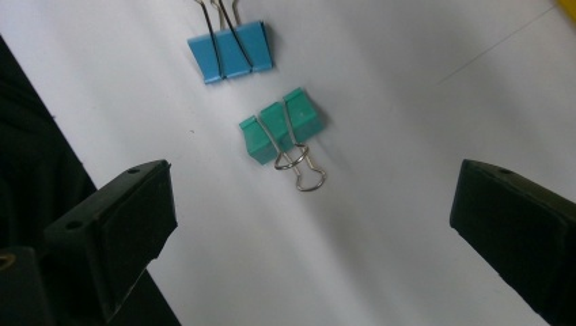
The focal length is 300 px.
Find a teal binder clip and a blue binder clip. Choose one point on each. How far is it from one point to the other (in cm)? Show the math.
Teal binder clip: at (276, 132), depth ≈ 16.3 cm
Blue binder clip: at (231, 50), depth ≈ 16.4 cm
Difference in the image plane ≈ 5.2 cm
Depth difference = 16.4 − 16.3 = 0.1 cm
Straight-line distance = √(difference in the image plane² + depth difference²) = √(5.2² + 0.1²) = 5.2 cm
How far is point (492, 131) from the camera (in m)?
0.160
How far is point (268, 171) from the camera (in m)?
0.178
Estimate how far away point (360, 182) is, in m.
0.171
